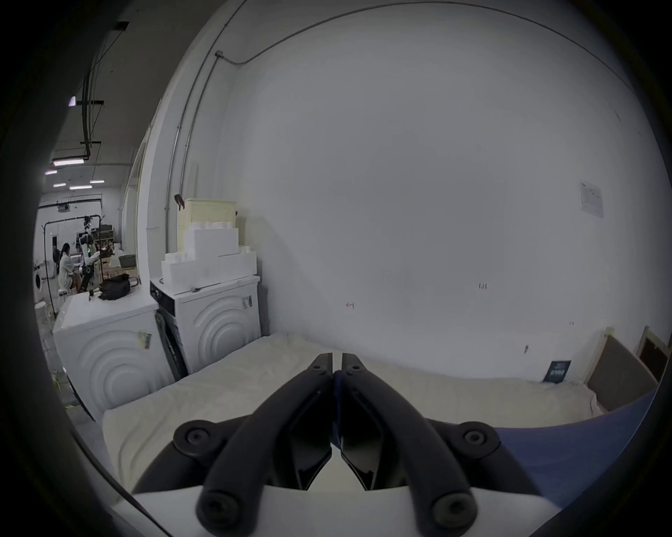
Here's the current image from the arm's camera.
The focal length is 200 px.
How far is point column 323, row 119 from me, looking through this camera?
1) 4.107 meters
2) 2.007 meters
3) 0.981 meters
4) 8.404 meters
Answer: 3)
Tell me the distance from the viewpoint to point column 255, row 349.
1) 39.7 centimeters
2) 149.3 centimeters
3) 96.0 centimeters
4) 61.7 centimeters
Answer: 3)
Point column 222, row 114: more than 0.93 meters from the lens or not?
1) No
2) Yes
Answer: 2)
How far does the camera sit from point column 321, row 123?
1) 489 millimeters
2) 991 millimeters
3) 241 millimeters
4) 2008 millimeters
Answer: 2)
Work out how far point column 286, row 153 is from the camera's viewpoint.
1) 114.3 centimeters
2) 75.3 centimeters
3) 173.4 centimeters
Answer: 1)
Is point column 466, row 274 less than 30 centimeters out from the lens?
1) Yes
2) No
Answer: 2)
